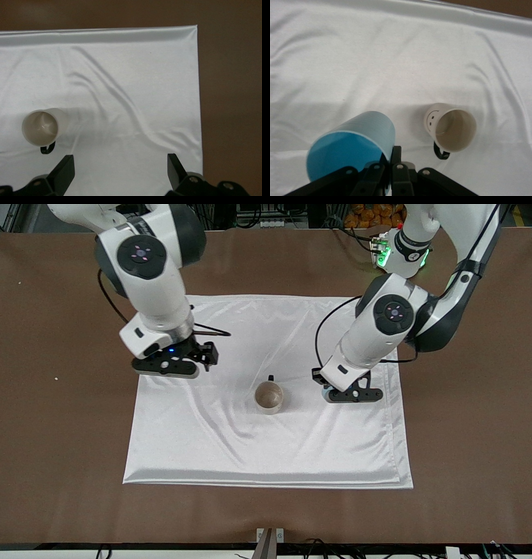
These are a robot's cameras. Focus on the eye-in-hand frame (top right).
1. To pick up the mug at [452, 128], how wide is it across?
8.9 cm
